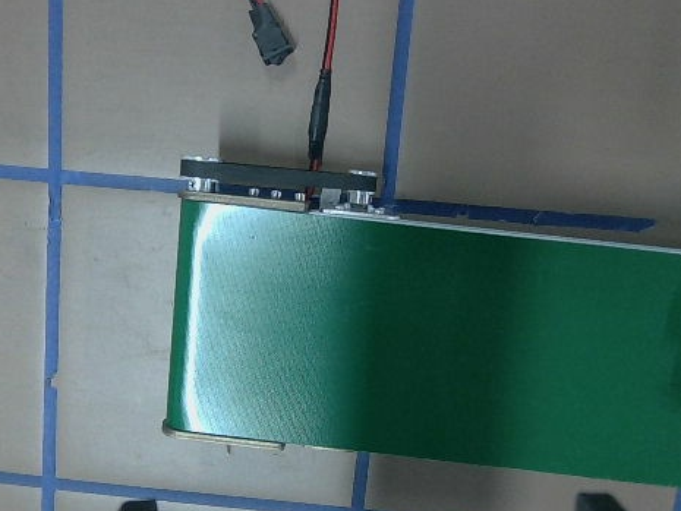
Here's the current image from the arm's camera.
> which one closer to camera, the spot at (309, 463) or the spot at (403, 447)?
the spot at (403, 447)
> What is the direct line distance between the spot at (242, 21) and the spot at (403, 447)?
about 303 mm
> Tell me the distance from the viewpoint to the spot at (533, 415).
about 428 mm
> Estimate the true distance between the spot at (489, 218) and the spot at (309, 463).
about 226 mm
